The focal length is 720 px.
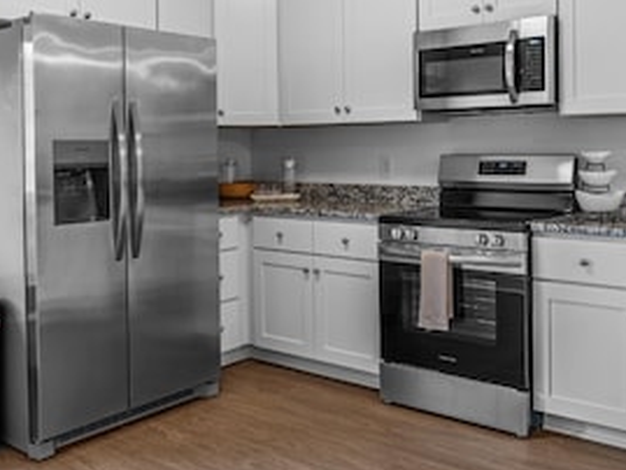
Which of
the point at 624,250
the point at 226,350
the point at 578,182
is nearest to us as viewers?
the point at 624,250

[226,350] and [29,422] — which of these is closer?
[29,422]

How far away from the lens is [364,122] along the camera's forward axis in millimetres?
4054

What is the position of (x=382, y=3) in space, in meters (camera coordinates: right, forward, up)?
(0.39, 3.86, 1.28)

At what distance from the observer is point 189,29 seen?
4.21 meters

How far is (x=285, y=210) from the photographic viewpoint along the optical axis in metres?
4.07

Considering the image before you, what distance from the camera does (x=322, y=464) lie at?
302 cm

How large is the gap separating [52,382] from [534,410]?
2.04 meters

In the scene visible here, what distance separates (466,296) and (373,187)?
4.34ft

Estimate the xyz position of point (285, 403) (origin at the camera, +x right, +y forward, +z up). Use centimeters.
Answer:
(-12, 372, -82)

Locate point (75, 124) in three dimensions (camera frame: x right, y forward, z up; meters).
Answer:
(-1.00, 3.17, 0.48)

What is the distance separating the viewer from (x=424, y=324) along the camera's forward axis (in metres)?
3.37

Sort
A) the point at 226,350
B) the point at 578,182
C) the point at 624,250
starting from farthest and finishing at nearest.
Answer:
the point at 226,350, the point at 578,182, the point at 624,250

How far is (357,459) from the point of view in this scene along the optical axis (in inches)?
120

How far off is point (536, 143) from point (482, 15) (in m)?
0.73

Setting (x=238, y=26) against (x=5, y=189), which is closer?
(x=5, y=189)

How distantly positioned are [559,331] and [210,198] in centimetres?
181

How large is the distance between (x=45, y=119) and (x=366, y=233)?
5.19 ft

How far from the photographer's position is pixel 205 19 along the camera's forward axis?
4299mm

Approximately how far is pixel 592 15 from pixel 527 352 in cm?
154

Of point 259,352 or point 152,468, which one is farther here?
point 259,352

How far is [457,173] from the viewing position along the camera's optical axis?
12.6ft

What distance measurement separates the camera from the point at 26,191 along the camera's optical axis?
3087mm
